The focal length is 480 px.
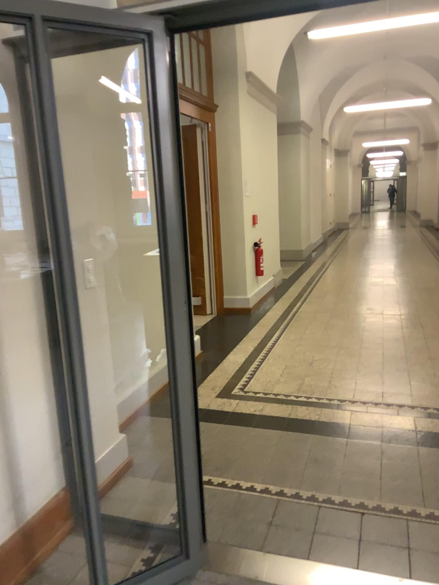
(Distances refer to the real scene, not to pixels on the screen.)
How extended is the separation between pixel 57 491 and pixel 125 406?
569 millimetres

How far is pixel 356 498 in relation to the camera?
239 centimetres

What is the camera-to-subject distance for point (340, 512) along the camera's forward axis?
230cm

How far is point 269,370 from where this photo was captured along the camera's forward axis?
4.20m

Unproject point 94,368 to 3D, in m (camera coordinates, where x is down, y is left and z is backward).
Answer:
(0.28, 0.43, -1.66)

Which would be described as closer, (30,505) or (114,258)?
(114,258)

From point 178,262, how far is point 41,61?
0.79m

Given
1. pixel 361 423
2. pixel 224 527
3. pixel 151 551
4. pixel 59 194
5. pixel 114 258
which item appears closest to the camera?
pixel 59 194

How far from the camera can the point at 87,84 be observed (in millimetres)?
2223

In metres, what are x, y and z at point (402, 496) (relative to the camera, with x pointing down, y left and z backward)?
(1.03, -0.91, -2.38)

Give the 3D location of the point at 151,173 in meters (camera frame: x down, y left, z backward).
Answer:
(-0.39, 0.23, -1.67)

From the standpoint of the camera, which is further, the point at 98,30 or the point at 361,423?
the point at 361,423

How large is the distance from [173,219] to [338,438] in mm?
1943

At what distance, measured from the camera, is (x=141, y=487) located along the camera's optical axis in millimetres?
1876

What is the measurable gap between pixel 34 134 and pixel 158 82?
0.46m

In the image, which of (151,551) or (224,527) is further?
(224,527)

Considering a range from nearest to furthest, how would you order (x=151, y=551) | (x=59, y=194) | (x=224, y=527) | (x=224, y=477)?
1. (x=59, y=194)
2. (x=151, y=551)
3. (x=224, y=527)
4. (x=224, y=477)

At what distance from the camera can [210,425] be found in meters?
3.24

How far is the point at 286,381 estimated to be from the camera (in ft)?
12.9

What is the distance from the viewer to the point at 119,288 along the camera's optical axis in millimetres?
1689

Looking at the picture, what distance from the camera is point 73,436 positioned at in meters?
1.67

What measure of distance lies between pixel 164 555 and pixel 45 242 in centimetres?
142

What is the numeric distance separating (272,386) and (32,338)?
2.42 m
